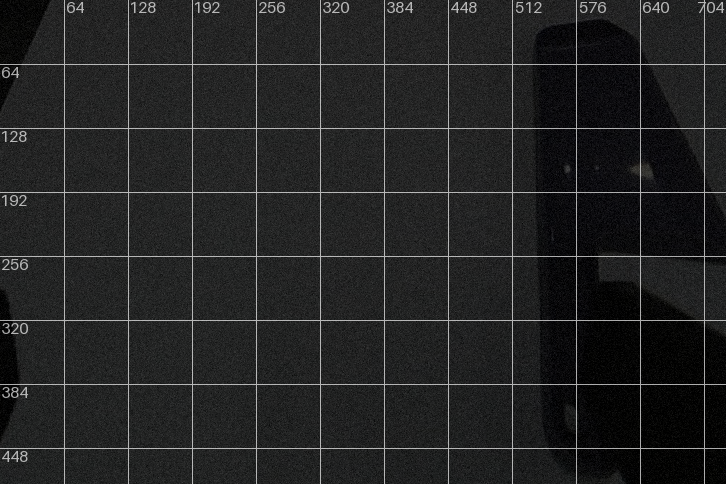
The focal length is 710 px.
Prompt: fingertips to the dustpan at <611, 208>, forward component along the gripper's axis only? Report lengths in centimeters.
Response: 29.9 cm

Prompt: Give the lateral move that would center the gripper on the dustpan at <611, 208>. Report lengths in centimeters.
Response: Right: 19.8 cm

